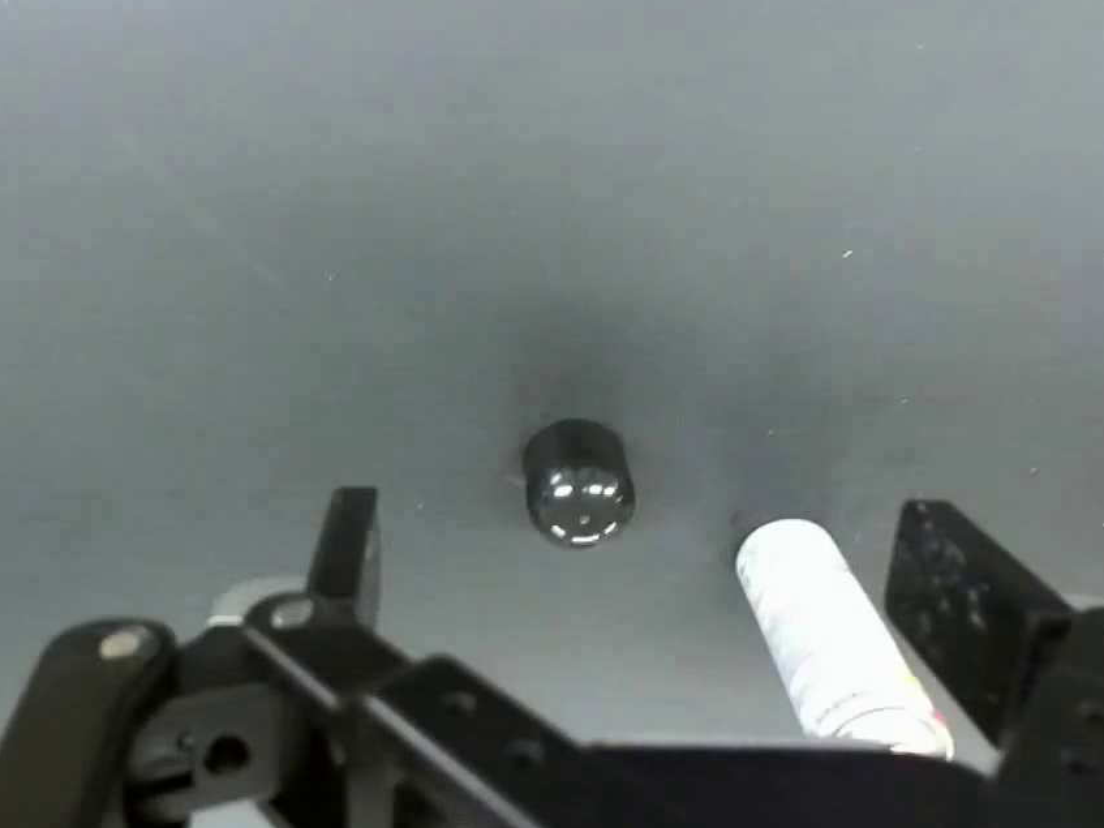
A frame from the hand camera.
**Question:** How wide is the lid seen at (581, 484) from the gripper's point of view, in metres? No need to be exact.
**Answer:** 0.05 metres.

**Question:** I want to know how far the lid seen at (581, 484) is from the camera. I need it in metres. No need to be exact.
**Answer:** 0.45 metres.

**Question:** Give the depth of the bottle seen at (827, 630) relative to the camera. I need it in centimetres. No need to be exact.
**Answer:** 42 centimetres.

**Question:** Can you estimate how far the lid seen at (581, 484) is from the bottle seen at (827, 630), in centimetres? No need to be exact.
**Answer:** 12 centimetres.

